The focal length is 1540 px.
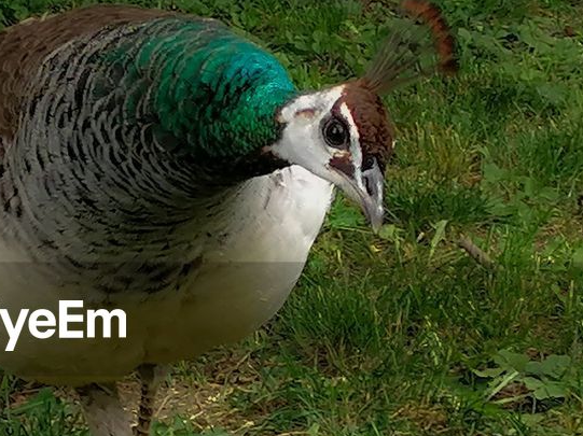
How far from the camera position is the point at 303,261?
10.7 feet

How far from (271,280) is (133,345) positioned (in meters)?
0.31

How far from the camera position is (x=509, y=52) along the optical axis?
6391 mm

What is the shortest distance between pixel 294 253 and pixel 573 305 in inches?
62.4

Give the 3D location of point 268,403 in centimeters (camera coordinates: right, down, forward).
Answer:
(-6, 50, 417)

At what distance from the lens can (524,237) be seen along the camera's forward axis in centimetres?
486

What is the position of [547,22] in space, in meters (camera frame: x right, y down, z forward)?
(1.10, -0.84, 6.86)

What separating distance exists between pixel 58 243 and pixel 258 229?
0.39 m

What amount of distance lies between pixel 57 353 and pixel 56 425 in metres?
0.87

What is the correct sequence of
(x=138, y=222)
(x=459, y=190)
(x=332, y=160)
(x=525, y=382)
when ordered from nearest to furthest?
(x=332, y=160) < (x=138, y=222) < (x=525, y=382) < (x=459, y=190)

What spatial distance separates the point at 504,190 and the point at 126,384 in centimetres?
155

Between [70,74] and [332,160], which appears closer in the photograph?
[332,160]

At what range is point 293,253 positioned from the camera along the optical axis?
3148mm

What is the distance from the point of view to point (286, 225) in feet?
10.1

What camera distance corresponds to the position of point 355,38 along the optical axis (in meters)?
6.38

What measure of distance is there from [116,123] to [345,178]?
523mm

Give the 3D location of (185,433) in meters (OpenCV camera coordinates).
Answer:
(-0.28, 0.56, 4.01)

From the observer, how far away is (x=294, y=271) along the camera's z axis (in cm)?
322

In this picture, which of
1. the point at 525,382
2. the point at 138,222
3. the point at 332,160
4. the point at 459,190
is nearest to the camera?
the point at 332,160

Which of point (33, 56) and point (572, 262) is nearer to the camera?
point (33, 56)

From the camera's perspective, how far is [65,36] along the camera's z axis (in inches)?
129

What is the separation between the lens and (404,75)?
273 centimetres
